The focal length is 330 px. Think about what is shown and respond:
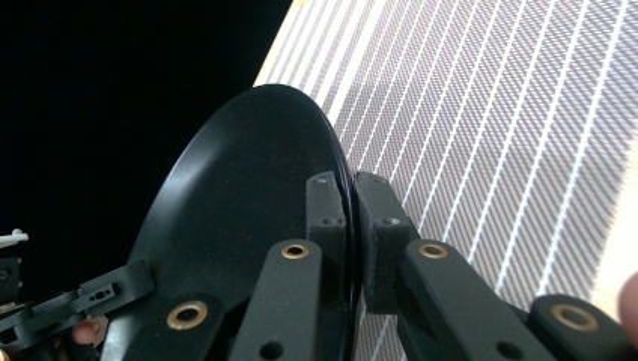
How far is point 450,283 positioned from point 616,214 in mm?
82

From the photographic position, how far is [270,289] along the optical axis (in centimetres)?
5.7

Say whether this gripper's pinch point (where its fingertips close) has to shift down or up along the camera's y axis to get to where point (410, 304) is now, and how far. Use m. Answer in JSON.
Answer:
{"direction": "down", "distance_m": 0.021}

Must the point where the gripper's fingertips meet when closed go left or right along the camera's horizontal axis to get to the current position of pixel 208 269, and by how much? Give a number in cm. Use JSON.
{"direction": "left", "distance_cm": 7.4}

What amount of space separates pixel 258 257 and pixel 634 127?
0.160 meters

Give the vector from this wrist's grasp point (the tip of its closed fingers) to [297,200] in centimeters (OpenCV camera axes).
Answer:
(-1.9, 0.3, 4.6)

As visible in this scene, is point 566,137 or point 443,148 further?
point 443,148

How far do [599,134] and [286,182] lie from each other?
12.8 cm

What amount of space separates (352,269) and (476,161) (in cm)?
8.7

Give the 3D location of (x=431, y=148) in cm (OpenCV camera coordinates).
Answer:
(5.6, -1.6, 16.1)

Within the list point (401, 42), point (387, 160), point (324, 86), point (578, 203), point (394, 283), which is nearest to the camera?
point (394, 283)

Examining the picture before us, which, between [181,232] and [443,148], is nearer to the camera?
[443,148]

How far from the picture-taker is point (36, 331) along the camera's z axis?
0.620 feet

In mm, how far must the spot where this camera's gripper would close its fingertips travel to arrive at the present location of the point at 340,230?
35

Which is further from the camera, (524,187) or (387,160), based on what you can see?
(387,160)

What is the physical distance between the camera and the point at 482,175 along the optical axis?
0.138 metres

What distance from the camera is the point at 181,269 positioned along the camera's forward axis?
0.210 metres

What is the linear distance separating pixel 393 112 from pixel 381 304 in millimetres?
134

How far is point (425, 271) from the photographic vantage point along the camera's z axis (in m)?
0.064

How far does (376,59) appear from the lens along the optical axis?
0.720 ft

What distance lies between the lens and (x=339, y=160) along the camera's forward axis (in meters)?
0.116

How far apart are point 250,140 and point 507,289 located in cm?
14.9

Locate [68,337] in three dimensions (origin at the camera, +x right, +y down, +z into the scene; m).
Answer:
(-0.162, 0.102, 0.210)

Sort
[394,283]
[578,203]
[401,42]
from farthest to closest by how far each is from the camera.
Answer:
[401,42] → [578,203] → [394,283]

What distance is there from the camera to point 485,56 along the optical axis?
160 mm

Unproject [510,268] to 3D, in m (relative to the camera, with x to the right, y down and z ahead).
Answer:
(0.069, 0.032, 0.117)

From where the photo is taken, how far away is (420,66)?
0.618 feet
